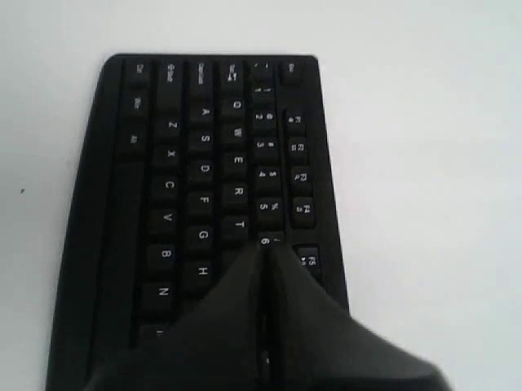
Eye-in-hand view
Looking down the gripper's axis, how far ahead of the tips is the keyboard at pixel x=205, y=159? 12.0 centimetres
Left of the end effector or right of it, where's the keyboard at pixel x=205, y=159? Left
